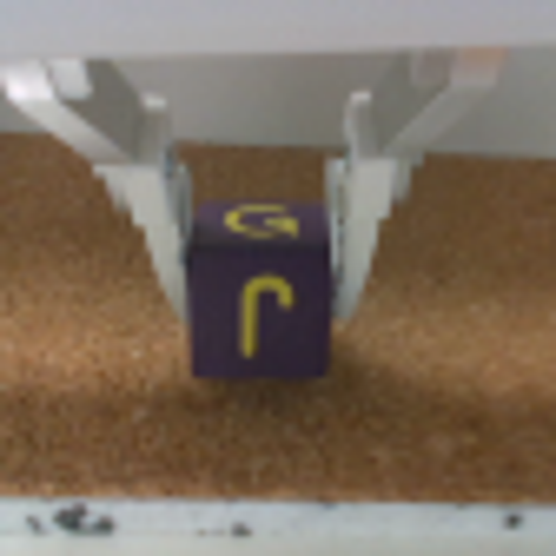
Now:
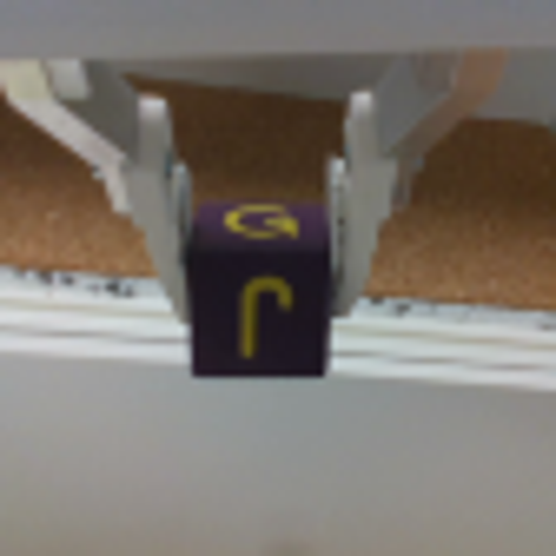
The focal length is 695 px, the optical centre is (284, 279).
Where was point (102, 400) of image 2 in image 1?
out of view
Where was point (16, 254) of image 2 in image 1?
out of view
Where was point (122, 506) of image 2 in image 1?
out of view
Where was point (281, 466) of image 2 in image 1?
out of view
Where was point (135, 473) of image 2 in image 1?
out of view
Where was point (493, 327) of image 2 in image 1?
out of view
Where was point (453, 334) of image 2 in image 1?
out of view
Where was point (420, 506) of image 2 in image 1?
out of view
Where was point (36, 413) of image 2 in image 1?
out of view
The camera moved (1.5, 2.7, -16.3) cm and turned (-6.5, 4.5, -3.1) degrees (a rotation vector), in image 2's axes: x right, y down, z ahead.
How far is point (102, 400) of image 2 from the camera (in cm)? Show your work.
Match in image 1: out of view, so can't triangulate
Estimated depth ≈ 31.7 cm
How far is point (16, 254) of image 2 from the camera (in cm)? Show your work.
Match in image 1: out of view, so can't triangulate
Estimated depth ≈ 32.3 cm
